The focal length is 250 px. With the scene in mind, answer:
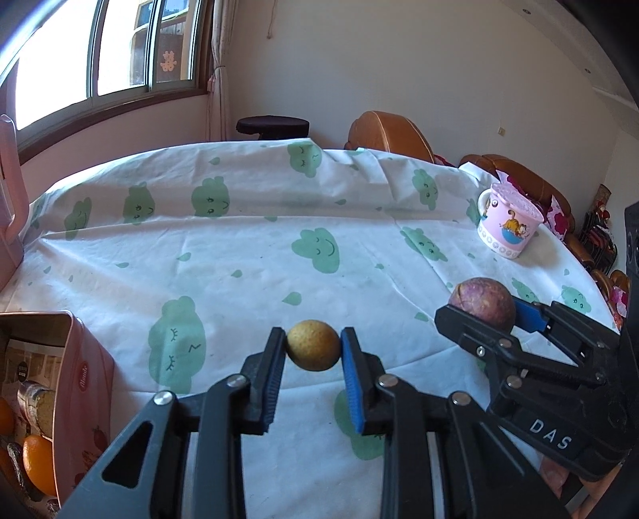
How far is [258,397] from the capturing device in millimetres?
70

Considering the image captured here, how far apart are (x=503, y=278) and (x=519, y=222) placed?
3.40 inches

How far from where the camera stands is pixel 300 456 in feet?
0.33

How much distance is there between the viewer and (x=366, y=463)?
0.329 feet

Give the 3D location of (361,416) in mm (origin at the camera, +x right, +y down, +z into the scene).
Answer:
(15, 44, 64)

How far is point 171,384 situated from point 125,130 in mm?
1509

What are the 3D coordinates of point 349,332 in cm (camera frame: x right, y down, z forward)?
(1.7, 2.8, 11.1)

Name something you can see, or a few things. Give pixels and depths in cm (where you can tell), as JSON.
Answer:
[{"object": "open pink tin", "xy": [86, 371]}, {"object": "small yellow fruit", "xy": [314, 345], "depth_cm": 10.6}]

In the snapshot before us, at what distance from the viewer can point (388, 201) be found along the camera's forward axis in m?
0.29

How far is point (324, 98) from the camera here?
1.83 m

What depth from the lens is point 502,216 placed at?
0.851 ft

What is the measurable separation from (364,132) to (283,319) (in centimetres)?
156.5

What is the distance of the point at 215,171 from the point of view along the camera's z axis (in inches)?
9.69

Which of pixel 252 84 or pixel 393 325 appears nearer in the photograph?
pixel 393 325

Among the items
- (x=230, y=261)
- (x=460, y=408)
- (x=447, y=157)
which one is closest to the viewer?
(x=460, y=408)

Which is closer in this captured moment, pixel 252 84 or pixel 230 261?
pixel 230 261

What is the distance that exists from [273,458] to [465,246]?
0.31m

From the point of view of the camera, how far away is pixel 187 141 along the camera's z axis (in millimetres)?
1554
